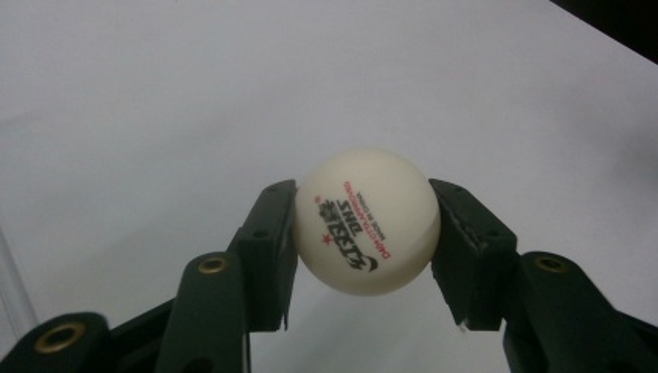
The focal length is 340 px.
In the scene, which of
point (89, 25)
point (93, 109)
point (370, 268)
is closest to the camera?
point (370, 268)

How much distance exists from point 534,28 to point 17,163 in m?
0.468

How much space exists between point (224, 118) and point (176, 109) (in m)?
0.031

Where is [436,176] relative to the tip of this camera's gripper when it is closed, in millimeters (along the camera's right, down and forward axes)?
(64, -15, 117)

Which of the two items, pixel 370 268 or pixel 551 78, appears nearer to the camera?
pixel 370 268

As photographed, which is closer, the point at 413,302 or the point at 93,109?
the point at 413,302

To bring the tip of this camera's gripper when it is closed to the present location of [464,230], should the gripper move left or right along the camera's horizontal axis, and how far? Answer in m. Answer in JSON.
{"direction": "right", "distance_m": 0.017}

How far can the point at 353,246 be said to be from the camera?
7.0 cm

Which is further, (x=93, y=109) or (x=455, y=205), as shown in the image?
(x=93, y=109)

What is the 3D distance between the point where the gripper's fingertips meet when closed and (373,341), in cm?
8.8

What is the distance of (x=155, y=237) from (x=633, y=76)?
47.5 cm

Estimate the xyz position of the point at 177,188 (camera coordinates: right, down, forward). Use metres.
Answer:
(-0.085, 0.001, 0.189)

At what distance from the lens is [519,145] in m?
0.265

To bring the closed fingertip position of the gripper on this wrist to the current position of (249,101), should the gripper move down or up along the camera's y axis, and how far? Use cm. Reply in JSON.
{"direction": "up", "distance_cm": 6.6}

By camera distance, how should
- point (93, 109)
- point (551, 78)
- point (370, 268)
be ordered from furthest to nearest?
1. point (551, 78)
2. point (93, 109)
3. point (370, 268)

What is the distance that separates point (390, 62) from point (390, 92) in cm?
3.8

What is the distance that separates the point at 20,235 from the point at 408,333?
196 mm

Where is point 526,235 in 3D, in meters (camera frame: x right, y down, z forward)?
(0.130, 0.032, 0.220)

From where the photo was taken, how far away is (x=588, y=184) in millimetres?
257

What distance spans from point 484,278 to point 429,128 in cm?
20.8

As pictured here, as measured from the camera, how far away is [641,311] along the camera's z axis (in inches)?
8.11

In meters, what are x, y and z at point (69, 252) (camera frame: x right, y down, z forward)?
(-0.125, 0.031, 0.160)

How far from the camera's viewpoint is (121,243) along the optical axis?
168 millimetres

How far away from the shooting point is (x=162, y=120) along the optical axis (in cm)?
21.1

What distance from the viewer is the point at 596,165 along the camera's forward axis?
27.1cm

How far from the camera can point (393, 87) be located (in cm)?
27.1

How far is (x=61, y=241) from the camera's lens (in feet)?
0.533
